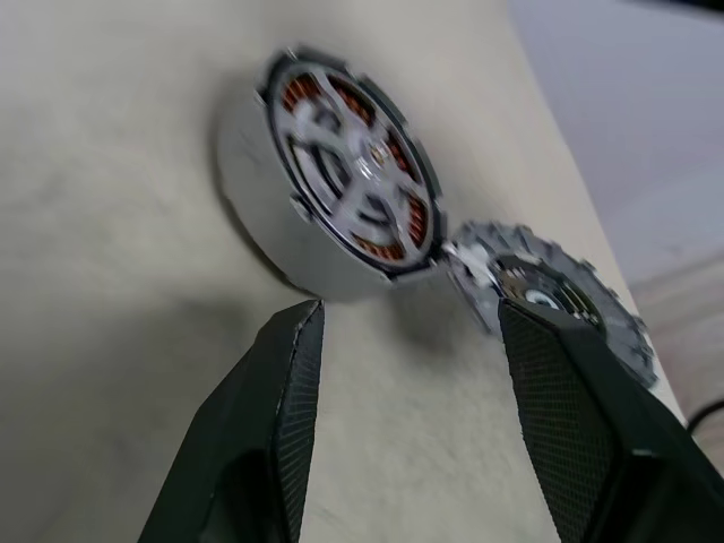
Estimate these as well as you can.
### From the camera's viewpoint, is the spot at (577, 325) closer in than the spot at (427, 432)? Yes or no?
Yes.

### From the camera's viewpoint, is the spot at (303, 372) closer in than the spot at (282, 433)? Yes or no?
No.

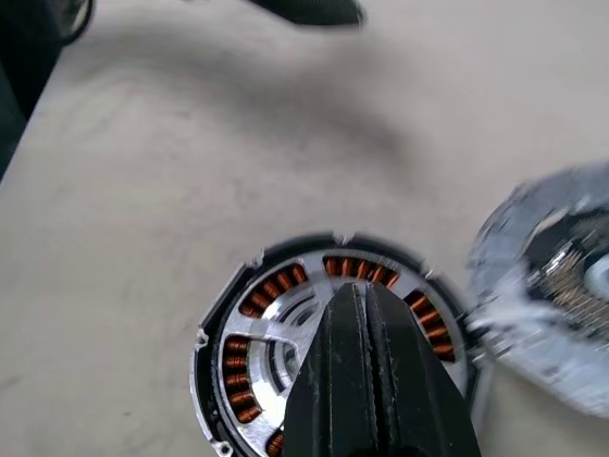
### From the camera's viewpoint, is the spot at (253, 42) closer in than the spot at (535, 267)? Yes or no?
No.

### From the camera's viewpoint, is the spot at (224, 295) closer in than the spot at (344, 190)? Yes or no?
Yes.

